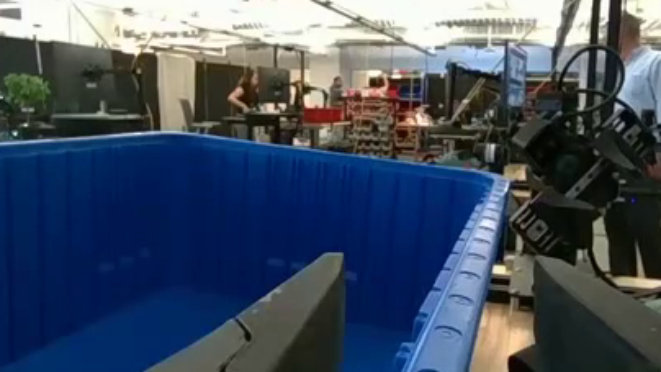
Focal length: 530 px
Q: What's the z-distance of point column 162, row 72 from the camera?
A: 5.26 m
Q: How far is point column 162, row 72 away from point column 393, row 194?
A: 5.03 m
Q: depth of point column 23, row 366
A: 0.50 m
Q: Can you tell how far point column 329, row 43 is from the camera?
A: 6.51 m
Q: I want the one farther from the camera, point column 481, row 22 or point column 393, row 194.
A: point column 481, row 22
